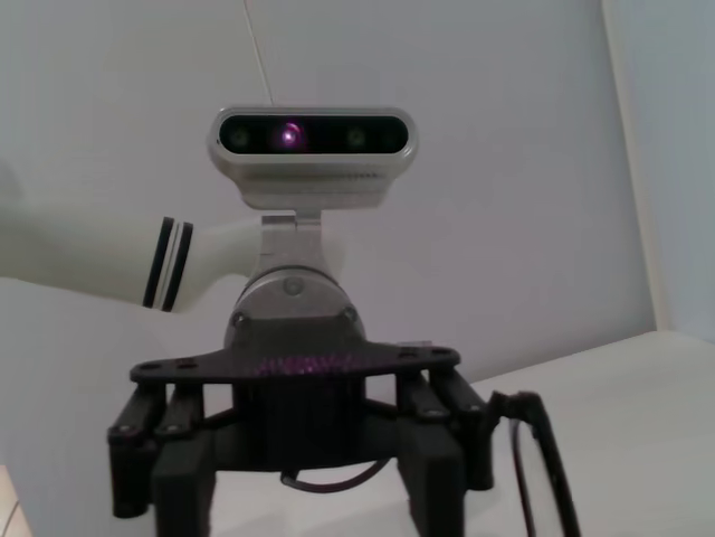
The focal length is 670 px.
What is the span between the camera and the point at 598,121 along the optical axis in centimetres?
72.7

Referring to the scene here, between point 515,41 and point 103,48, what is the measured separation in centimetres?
40.3

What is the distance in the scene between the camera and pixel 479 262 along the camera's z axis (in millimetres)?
735

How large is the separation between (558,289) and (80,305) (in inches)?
19.77

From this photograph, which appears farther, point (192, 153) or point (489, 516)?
point (192, 153)

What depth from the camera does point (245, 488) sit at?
61.1 cm

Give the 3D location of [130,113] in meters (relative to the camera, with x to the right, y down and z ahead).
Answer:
(-0.224, -0.150, 0.651)

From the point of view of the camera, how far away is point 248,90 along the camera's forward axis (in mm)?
662

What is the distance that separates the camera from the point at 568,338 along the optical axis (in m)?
0.762

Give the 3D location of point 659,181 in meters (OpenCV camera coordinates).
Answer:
(0.303, -0.091, 0.701)

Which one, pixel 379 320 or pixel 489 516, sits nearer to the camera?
pixel 489 516

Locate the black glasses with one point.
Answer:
(547,463)

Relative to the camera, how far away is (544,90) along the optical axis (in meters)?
0.712

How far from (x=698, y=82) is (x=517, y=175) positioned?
18.8 centimetres

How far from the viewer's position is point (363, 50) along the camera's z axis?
67.3 cm

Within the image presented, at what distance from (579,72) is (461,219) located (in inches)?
7.69

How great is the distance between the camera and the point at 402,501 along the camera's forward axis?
0.529 metres
